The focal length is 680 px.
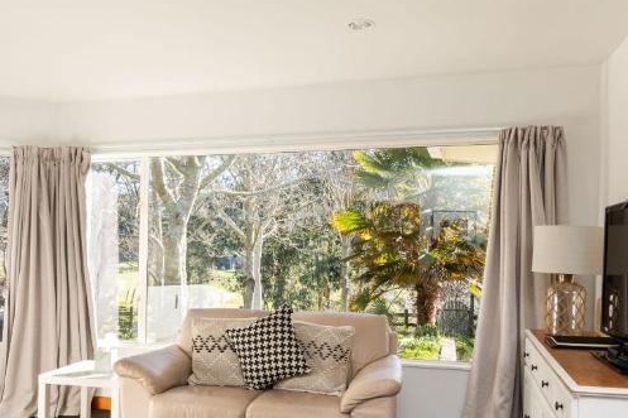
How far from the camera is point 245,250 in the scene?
16.7ft

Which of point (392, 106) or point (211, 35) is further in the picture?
point (392, 106)

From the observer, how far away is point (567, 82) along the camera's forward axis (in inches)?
175

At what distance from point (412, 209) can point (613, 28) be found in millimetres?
1647

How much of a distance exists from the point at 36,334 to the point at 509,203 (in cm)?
348

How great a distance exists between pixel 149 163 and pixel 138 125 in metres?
0.30

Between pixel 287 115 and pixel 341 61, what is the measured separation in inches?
29.7

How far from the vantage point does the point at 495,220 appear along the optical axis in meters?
4.45

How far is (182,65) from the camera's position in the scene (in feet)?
14.2

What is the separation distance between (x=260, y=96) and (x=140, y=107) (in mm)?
957

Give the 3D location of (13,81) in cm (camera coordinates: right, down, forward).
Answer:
(-208, -88, 465)

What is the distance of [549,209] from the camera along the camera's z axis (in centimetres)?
432

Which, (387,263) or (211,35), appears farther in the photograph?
(387,263)

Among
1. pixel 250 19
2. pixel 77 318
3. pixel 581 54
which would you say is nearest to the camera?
pixel 250 19

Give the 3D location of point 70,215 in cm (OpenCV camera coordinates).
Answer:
(-184, 5, 500)

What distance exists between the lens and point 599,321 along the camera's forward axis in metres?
4.19

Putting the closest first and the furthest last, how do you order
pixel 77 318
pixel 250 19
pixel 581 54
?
pixel 250 19 < pixel 581 54 < pixel 77 318

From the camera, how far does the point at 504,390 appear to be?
13.9ft

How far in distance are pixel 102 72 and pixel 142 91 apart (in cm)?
54

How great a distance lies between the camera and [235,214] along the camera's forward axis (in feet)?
16.9

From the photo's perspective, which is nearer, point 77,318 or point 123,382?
point 123,382

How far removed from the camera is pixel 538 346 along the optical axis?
3.30 m

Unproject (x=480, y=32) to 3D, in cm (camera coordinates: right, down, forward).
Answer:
(87, -92, 377)
